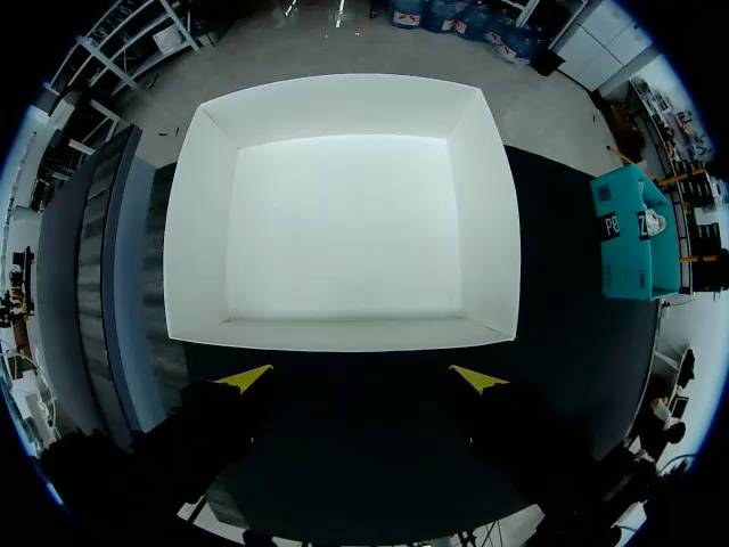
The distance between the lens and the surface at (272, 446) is 13.6 inches.
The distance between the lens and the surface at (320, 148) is 13.5 inches.
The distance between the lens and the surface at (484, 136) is 9.0 inches.
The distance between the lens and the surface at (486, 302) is 10.6 inches.
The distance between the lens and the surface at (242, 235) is 13.5 inches.
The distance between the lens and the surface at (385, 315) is 13.6 inches.
